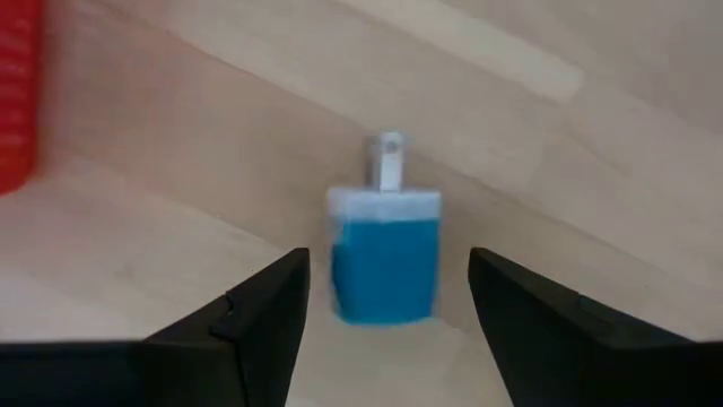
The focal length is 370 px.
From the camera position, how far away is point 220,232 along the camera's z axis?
0.12 m

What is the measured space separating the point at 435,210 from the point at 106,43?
4.67 inches

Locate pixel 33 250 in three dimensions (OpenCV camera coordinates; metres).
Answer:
(-0.113, 0.017, 0.126)

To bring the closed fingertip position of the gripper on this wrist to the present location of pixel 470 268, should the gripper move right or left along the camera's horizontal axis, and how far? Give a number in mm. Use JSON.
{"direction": "right", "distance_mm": 22}

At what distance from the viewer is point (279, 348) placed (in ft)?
0.26

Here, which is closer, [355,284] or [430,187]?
[355,284]

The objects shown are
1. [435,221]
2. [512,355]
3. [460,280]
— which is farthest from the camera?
[460,280]

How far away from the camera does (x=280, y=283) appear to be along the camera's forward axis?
8.0 cm

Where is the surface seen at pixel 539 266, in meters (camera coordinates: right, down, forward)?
(0.060, 0.022, 0.123)

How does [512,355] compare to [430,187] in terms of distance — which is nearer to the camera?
[512,355]

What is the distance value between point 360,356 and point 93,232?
4.00 inches

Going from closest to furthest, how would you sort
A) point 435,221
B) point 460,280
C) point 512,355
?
point 512,355 < point 435,221 < point 460,280

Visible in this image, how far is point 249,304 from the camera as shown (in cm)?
6.9

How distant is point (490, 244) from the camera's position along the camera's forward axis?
12.3cm

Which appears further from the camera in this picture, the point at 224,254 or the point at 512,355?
the point at 224,254

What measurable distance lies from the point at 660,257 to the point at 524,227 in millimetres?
47

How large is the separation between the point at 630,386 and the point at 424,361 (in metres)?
0.08

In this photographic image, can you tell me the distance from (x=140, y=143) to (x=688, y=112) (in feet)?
0.59

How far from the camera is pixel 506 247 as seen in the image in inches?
4.82

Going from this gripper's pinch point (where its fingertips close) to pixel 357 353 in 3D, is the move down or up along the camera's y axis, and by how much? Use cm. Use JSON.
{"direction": "down", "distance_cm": 3.4}

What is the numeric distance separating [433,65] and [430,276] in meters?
0.07

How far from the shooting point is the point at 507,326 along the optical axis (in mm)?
84

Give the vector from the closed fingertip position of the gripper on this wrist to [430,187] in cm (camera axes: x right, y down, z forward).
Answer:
(1.3, -2.3, 1.2)

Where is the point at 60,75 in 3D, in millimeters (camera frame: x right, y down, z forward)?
(-99, -42, 121)

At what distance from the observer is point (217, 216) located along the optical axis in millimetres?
124

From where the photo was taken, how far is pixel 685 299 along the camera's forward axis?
123mm

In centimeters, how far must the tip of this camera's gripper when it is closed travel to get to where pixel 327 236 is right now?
2.7
